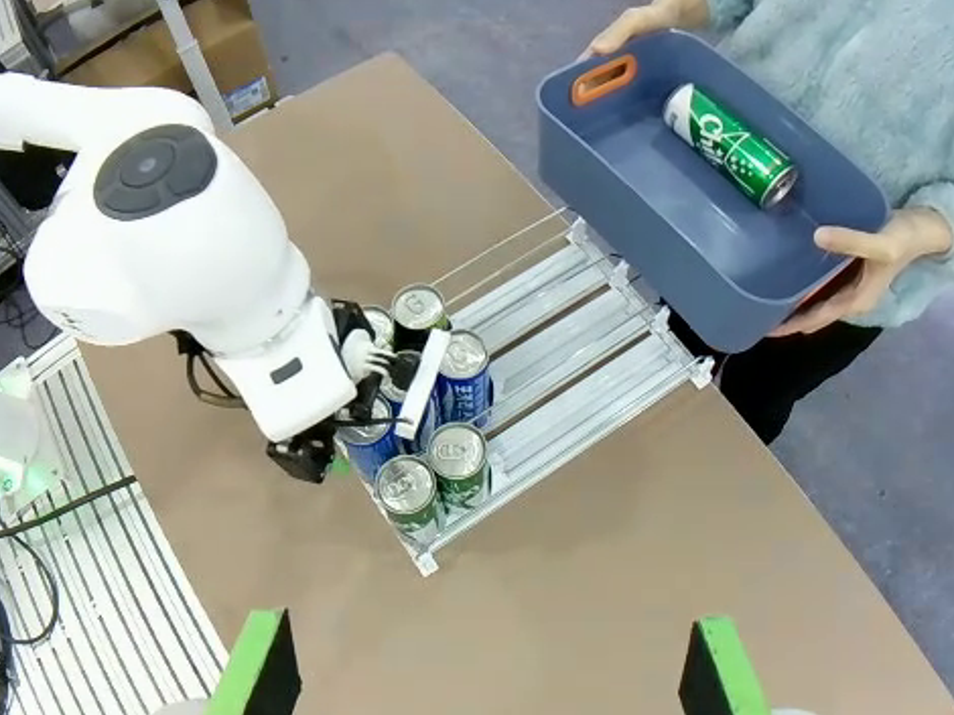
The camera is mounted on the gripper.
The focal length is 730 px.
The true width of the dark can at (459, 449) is 46 millimetres.
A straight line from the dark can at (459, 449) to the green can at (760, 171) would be 379 millimetres long.
